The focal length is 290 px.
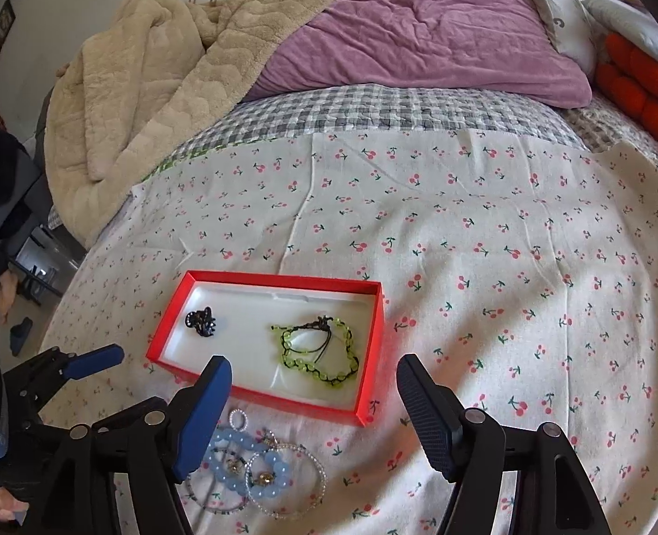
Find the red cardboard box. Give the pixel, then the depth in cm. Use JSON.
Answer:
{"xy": [367, 377], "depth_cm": 16.9}

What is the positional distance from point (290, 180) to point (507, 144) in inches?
11.65

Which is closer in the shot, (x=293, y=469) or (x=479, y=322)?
(x=293, y=469)

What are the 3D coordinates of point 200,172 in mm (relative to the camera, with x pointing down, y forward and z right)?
(-158, 417, -206)

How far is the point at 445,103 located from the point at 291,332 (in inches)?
16.25

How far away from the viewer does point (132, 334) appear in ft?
0.90

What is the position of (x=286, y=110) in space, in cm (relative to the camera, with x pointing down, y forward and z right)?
(-27.1, 44.0, -6.9)

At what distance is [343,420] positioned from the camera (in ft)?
0.57

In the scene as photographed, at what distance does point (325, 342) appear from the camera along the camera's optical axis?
200 millimetres

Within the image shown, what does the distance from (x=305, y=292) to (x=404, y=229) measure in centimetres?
12.1

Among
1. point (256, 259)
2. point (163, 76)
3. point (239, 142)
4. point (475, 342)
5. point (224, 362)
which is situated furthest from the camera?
point (163, 76)

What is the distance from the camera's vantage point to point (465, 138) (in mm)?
312

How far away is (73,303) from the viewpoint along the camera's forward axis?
0.37m

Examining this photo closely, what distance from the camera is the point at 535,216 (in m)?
0.25

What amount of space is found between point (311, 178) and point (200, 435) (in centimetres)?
34.1

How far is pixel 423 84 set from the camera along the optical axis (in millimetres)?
456

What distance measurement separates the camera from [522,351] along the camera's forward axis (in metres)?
0.18

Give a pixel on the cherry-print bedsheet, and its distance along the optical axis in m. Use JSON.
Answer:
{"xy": [500, 260], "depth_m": 0.242}

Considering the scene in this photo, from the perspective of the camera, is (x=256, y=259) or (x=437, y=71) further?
(x=437, y=71)
